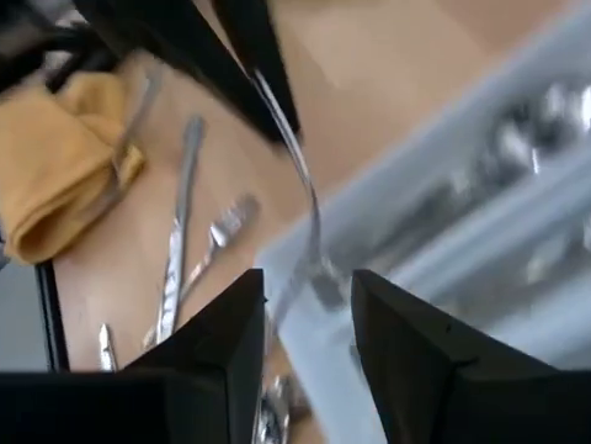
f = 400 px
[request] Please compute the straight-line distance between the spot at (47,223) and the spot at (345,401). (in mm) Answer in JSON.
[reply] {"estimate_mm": 369}
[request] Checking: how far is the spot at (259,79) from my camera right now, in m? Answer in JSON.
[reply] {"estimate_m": 0.133}
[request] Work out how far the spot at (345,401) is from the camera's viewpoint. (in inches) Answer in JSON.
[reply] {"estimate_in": 9.5}
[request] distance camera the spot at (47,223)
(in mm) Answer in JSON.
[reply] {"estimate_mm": 424}
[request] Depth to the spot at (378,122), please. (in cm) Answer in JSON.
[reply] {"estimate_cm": 30.5}
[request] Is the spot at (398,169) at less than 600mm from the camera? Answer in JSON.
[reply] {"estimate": true}
